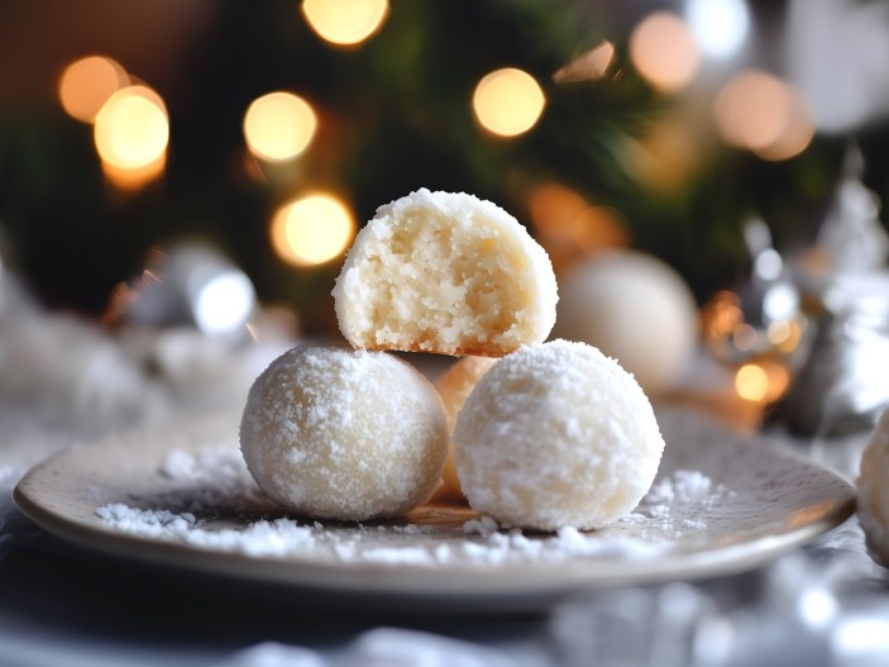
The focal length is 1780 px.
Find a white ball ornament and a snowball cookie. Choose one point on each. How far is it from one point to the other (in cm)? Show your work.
White ball ornament: pixel (632, 315), depth ≈ 51.0 cm
Snowball cookie: pixel (444, 280), depth ≈ 33.6 cm
Offset in the image plane ≈ 6.0 cm
Depth offset = 51.0 - 33.6 = 17.4 cm
Distance = sqrt(offset in the image plane^2 + depth offset^2) = sqrt(6.0^2 + 17.4^2) = 18.4 cm
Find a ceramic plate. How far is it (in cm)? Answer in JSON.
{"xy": [433, 542], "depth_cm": 30.0}
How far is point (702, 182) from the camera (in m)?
0.563
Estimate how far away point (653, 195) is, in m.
0.553
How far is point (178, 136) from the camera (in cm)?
56.8
